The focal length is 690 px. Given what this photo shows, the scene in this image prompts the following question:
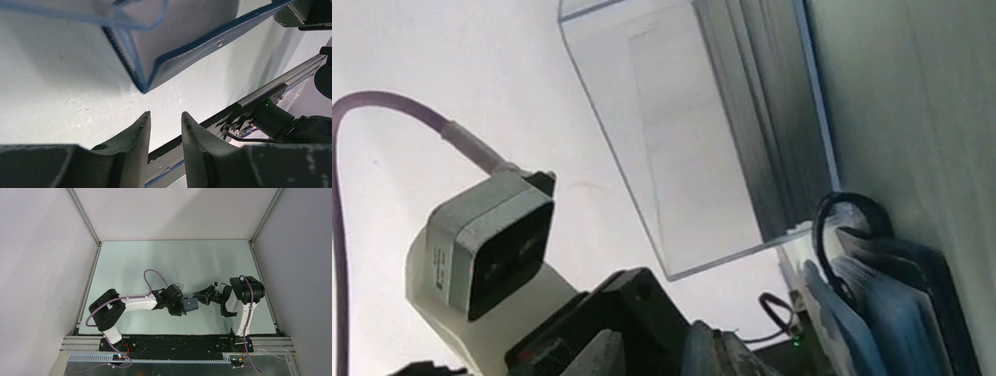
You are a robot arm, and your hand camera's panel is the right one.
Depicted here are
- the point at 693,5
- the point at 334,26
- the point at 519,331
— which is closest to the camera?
the point at 693,5

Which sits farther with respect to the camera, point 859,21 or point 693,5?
point 693,5

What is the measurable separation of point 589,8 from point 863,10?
3.09 inches

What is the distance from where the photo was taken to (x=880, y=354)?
6.65 inches

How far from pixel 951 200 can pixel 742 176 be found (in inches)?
3.91

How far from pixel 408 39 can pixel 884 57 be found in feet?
2.557

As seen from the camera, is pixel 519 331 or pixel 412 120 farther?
pixel 412 120

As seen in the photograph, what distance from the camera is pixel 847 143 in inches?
7.70

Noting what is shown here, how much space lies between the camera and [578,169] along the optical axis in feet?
2.828

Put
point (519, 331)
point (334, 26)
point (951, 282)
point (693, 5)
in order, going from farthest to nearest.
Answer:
point (334, 26) > point (519, 331) > point (693, 5) > point (951, 282)

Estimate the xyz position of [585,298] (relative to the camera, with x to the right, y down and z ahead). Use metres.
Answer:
(-0.032, 0.045, 0.276)

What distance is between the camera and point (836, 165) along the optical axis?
218 mm

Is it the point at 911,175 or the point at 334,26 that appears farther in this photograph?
the point at 334,26

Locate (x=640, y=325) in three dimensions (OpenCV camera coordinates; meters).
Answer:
(-0.009, 0.054, 0.264)

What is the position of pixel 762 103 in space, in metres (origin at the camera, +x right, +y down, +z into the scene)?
(0.028, -0.024, 0.201)

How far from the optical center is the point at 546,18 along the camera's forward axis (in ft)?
2.675

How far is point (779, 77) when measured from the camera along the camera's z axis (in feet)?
0.650

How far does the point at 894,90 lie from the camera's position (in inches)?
5.19

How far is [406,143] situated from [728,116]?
2.397 ft

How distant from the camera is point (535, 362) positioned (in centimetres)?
23.2

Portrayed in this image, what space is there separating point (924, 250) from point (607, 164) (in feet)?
2.399

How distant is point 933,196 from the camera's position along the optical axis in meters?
0.126

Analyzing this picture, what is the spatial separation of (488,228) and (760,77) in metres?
0.107
